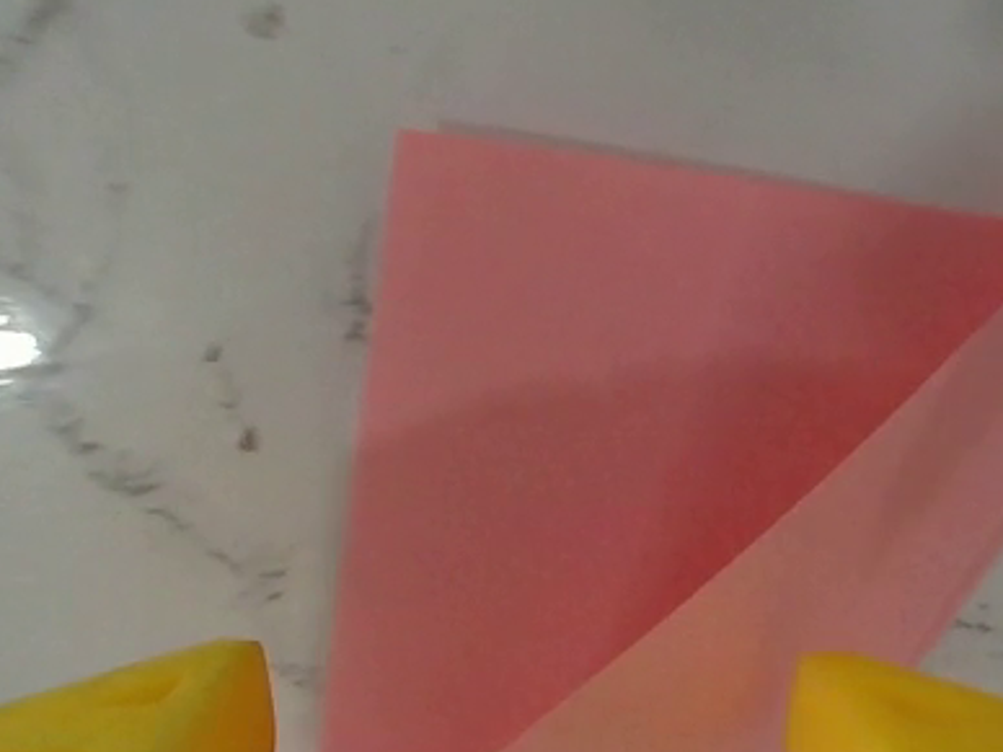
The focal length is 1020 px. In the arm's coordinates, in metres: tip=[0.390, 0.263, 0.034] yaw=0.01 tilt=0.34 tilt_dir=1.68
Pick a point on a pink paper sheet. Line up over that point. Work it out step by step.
Pink paper sheet: at (701, 427)
Going straight down, the gripper lands at: (540, 618)
Offset right in the picture ~ 0.017 m
Offset up in the picture ~ 0.022 m
Picture right, in the arm's axes = (cos(yaw), sin(yaw)) = (cos(0.01), sin(0.01)) = (1.000, 0.010)
Picture up, in the arm's axes = (-sin(yaw), cos(yaw)) = (-0.010, 1.000)
Move = offset right * picture right + offset up * picture up = 0.017 * (1.000, 0.010) + 0.022 * (-0.010, 1.000) = (0.017, 0.022) m
Target = tip + move = (0.390, 0.263) + (0.017, 0.022) = (0.407, 0.285) m
Distance to move = sqrt(0.017**2 + 0.022**2) = 0.028 m
Lined up already (within 0.02 m)? 0.028 >= 0.02, so no
